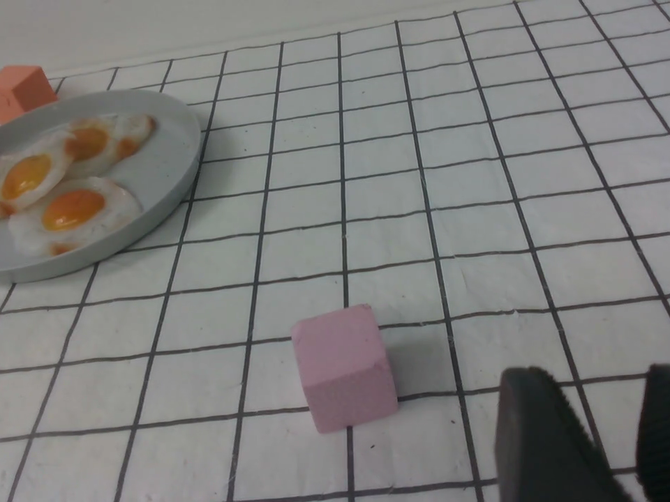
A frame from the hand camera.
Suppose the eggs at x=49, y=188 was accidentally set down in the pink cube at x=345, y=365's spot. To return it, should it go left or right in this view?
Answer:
left
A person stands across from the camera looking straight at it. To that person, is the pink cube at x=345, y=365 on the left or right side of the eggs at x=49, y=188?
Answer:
left
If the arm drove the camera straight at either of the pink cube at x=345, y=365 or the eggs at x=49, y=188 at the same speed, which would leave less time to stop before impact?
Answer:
the pink cube
